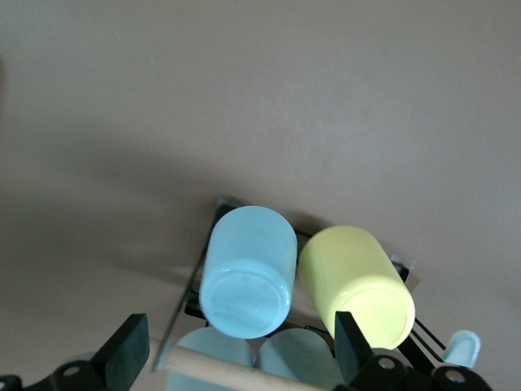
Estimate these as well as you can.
How much is the width of the light blue cup at (247, 280)? Report lengths in m. Roughly is fine. Answer: 0.06
How far from the light blue cup at (247, 280) is the yellow cup at (359, 280)? Report lengths in m. Roughly is fine. Answer: 0.07
What depth would a depth sensor at the camera report for the yellow cup at (359, 280)? Report lengths in m. Roughly is fine. Answer: 0.20
